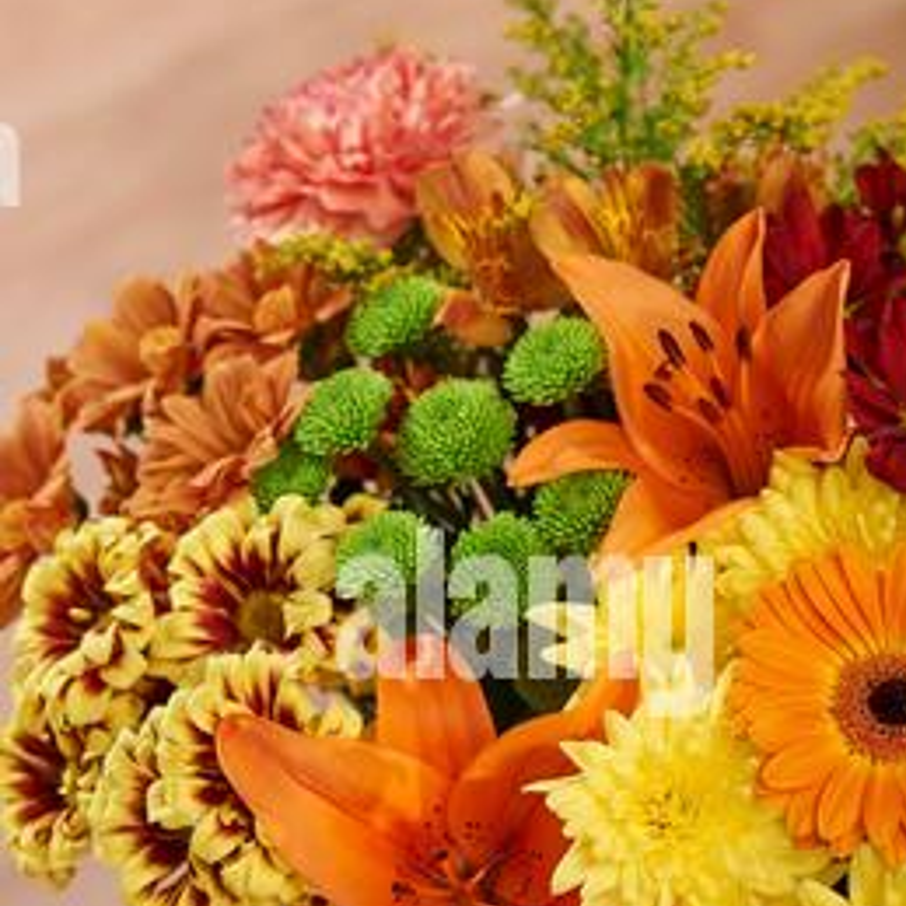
(1) Give the depth of the surface at (676, 725) relative to the camera.
Solution: 0.785 m
(2) Give the depth of the pink carnation relative to the camera.
Solution: 0.897 m
(3) Give the depth of the yellow chrysanthemum at (669, 827) relative to the camera.
Solution: 0.784 m
(4) Give the depth of the surface at (585, 620) relative to the camera.
Solution: 0.797 m
(5) Give the depth of the surface at (334, 113) relative to the camera.
Solution: 0.910 m
